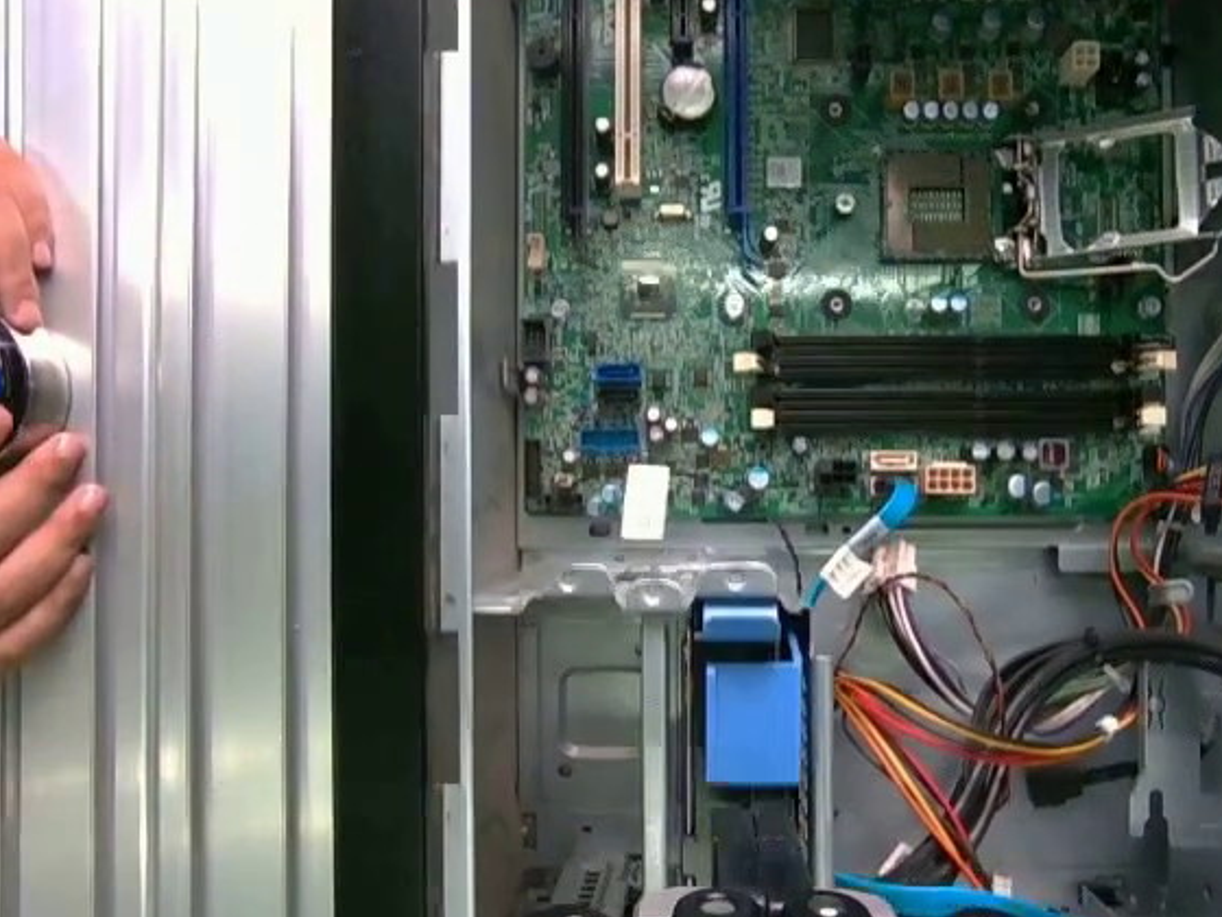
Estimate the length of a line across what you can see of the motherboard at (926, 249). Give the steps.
Actual span ≈ 23.6 cm
Opposite edges: (522, 249), (1164, 249)
Span in the image = 1164 - 522 = 642 px
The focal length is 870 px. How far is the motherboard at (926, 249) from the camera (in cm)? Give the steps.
Depth = focal length * actual span / span in the image = 870 * 23.6 / 642 = 32.0 cm
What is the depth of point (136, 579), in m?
0.349
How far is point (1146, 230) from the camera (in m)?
0.321
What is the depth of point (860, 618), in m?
0.333
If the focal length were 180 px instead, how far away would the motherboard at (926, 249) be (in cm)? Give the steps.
Depth = focal length * actual span / span in the image = 180 * 23.6 / 642 = 6.6 cm
